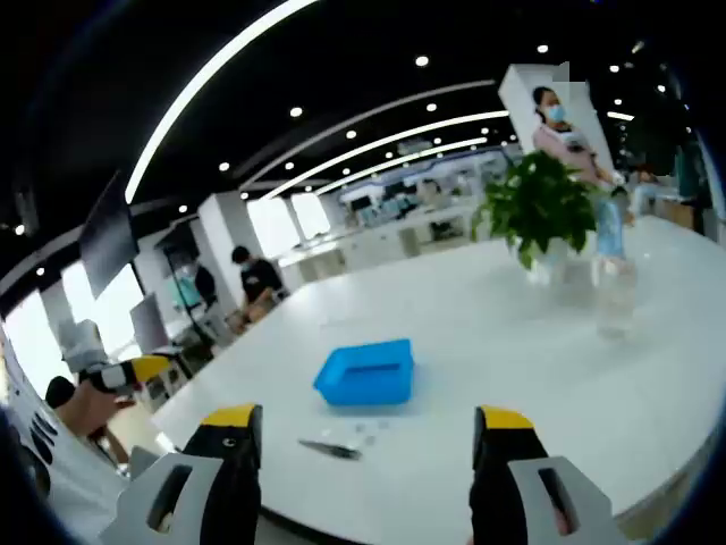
Prompt: Is the tweezers near <330, 449> more distant from the camera than 8 in? (yes/no)
Response: Yes

Prompt: Can you tell how far the spot at pixel <289, 359> is from the camera? I need it in inches. No need to be exact.
Response: About 21 in

Prompt: The spot at pixel <487, 257> or the spot at pixel <542, 175>, farther from camera?
Response: The spot at pixel <487, 257>

Prompt: How far does the camera sit from the spot at pixel <416, 344>? I need it in inches. No need to be exact.
Response: About 17 in

Prompt: Distance from camera to the spot at pixel <469, 371> minus distance to the spot at pixel <558, 379>: what is it? I need it in inches. No need to be exact.
Response: About 4 in

Prompt: depth of the spot at pixel <448, 271>
I need it in inches. No need to be exact.
Response: About 25 in

